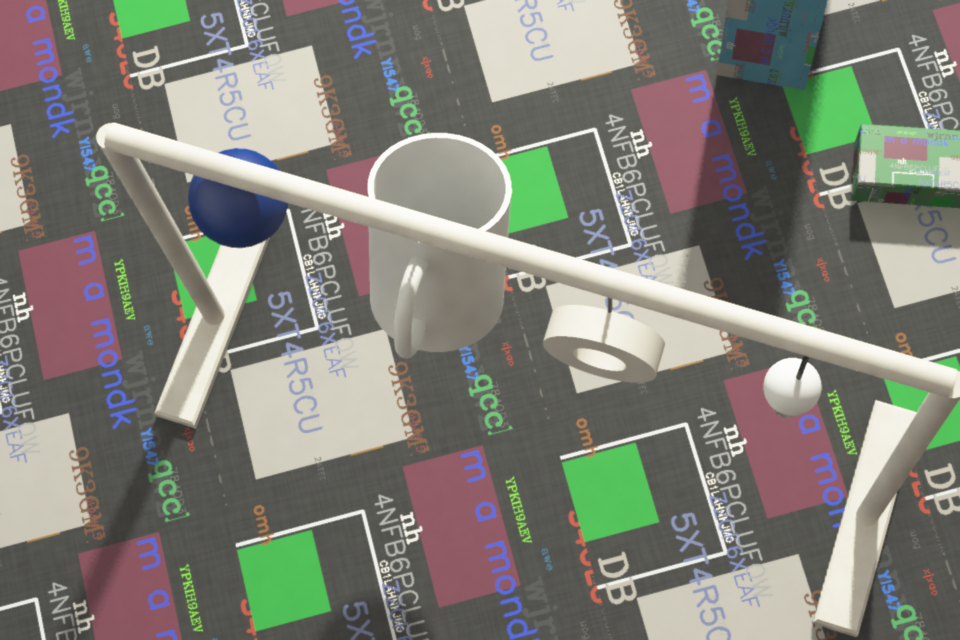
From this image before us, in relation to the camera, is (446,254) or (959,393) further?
(446,254)

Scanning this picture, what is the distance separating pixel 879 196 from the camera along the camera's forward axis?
1.365 metres

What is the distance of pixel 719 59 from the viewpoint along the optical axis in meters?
1.389

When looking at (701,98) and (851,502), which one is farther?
(701,98)

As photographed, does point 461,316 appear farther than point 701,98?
No

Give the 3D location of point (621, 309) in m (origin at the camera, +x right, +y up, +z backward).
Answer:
(0.100, 0.007, -1.362)

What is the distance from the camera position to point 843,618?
4.180 ft

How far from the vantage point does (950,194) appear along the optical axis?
1.349 meters

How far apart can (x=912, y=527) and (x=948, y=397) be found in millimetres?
328

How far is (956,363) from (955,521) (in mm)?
112

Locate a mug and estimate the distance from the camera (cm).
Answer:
(427, 272), 108.1 cm

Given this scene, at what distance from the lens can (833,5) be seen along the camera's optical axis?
1428mm

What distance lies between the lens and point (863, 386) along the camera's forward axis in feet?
4.381

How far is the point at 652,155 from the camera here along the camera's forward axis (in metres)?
1.398

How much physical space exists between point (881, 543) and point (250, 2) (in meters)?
0.613

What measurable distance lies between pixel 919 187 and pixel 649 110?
20.4 centimetres

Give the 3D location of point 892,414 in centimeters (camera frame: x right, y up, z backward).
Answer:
(28.3, -6.5, -131.6)

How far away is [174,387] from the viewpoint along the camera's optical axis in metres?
1.349
